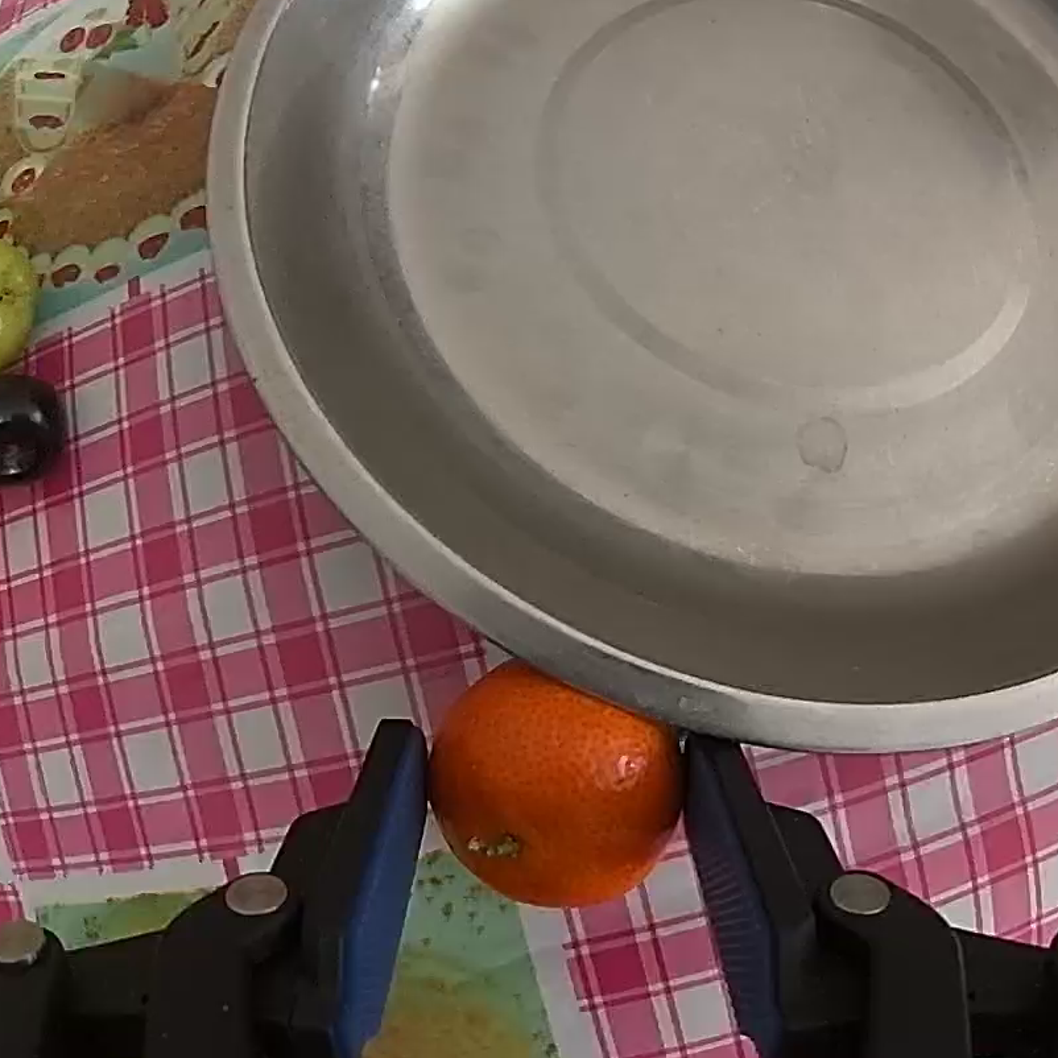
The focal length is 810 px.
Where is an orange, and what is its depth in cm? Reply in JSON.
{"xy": [557, 784], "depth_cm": 10.9}
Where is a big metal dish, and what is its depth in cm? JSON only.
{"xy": [760, 261], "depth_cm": 15.5}
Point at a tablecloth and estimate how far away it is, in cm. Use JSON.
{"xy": [180, 604], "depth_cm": 15.2}
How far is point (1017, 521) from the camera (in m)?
0.14
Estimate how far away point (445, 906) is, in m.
0.14
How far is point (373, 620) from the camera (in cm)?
15.0
